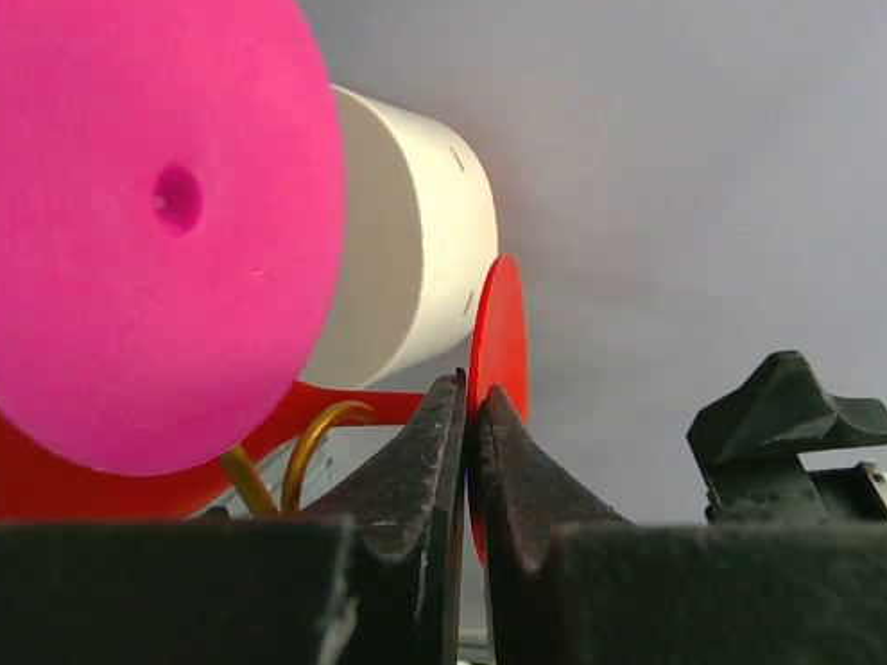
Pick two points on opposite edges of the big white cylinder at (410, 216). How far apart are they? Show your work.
Physical size ≈ 19.4 cm
Edges: (393, 372), (422, 117)
Size in pixels = √((422 - 393)² + (372 - 117)²) = 257 px
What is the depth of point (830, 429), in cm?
30.9
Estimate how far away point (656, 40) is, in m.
0.582
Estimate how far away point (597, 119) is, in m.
0.612
